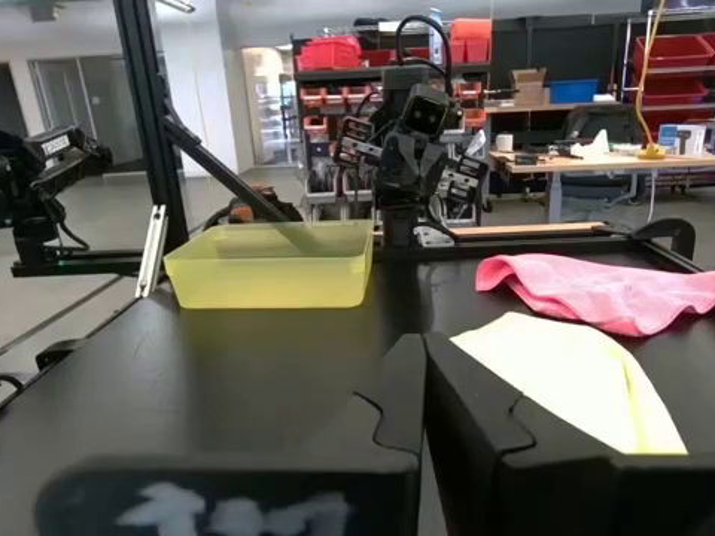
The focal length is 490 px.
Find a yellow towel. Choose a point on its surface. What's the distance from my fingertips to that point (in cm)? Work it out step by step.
Where the fingertips would meet: pixel (420, 352), depth ≈ 10.9 cm
Yellow towel: pixel (557, 359), depth ≈ 41.2 cm
Ahead = object depth - fingertip depth = 41.2 - 10.9 = 30.3 cm
Right of the fingertips ≈ 14.6 cm
Down from the fingertips ≈ 5.7 cm
Total distance = √(ahead² + right² + down²) = √(30.3² + 14.6² + 5.7²) = 34.1 cm
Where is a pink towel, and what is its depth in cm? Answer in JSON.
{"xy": [627, 300], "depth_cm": 53.6}
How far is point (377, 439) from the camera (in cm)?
6.0
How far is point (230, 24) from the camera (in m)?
4.313
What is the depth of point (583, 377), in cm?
38.2
